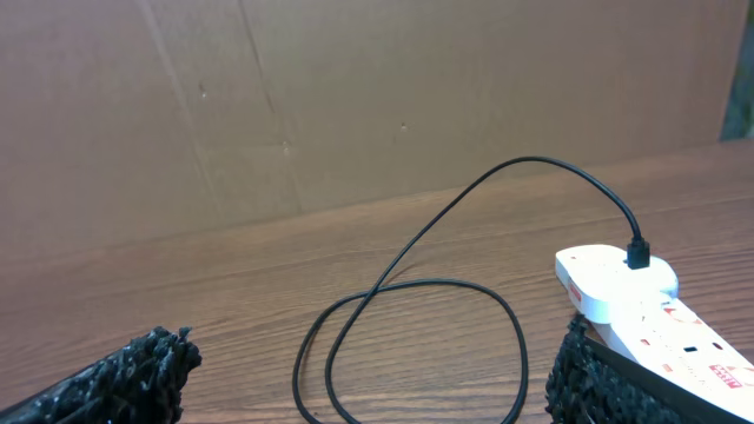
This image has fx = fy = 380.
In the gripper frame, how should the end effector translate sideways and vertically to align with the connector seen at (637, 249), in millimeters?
192 mm right, 70 mm down.
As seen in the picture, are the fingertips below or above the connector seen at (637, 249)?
Below.
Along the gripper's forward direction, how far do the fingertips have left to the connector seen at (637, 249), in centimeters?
17.0 cm.
